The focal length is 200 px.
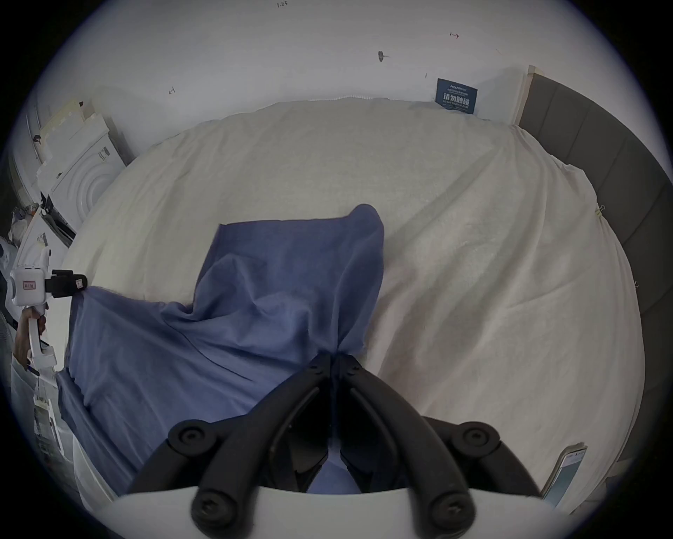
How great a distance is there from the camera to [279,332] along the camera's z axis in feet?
0.43

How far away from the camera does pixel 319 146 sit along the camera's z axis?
0.29 m

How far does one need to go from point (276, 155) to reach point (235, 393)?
0.33m

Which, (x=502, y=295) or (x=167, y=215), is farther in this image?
(x=167, y=215)

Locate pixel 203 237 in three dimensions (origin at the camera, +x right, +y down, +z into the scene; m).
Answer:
(-0.159, -0.040, 0.203)

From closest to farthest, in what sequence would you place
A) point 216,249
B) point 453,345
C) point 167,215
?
point 453,345 → point 216,249 → point 167,215

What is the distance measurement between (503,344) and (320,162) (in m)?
0.30

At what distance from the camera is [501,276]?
0.14 meters

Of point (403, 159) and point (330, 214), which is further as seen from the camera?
point (403, 159)

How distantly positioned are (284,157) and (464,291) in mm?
307

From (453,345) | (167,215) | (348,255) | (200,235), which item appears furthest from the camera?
(167,215)

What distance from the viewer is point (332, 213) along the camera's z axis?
0.663ft

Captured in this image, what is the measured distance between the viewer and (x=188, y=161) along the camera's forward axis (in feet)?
1.16

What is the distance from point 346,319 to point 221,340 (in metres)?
0.10

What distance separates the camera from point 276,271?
0.528ft

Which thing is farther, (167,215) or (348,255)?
(167,215)

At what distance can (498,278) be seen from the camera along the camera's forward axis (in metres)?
0.14

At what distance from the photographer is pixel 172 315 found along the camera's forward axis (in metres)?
0.14

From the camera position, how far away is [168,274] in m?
0.18

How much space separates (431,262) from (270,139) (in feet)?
1.25

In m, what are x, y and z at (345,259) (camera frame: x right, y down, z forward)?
(0.007, -0.009, 0.157)

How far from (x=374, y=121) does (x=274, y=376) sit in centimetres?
47.5

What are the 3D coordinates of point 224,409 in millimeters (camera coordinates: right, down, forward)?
(-81, 101, 107)
